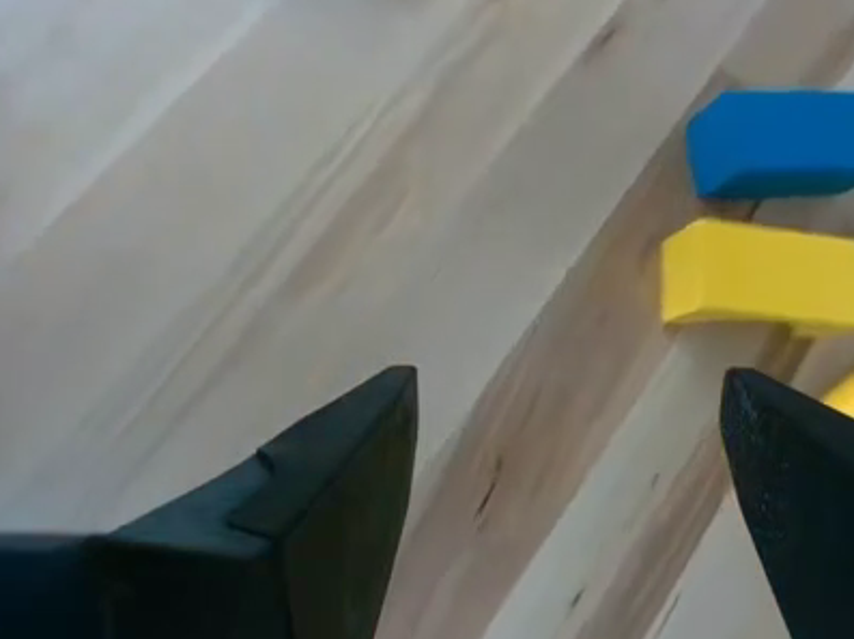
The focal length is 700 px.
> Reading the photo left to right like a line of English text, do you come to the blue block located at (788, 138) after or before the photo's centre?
after
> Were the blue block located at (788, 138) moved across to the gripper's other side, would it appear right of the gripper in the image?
no
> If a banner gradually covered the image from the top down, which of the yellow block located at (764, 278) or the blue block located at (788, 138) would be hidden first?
the blue block
